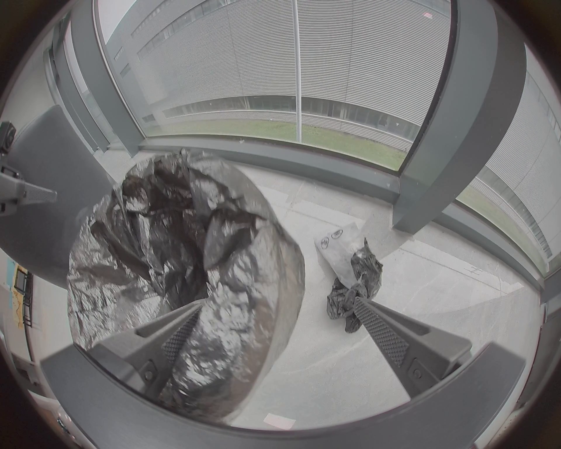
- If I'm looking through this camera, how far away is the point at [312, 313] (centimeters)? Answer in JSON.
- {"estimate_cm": 25.8}
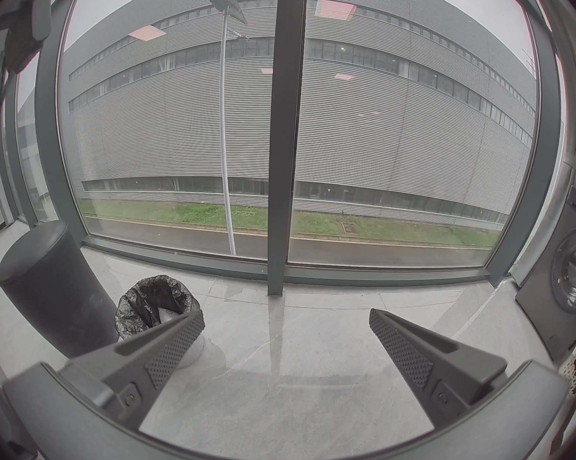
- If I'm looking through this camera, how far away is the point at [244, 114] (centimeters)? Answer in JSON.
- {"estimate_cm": 54.1}
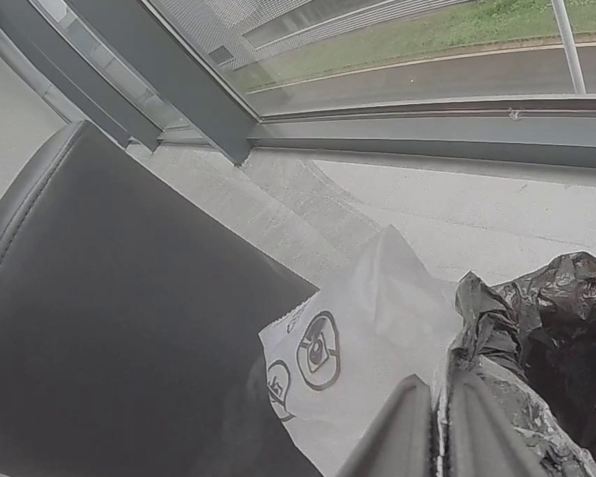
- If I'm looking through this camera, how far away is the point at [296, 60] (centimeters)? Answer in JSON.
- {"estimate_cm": 77.1}
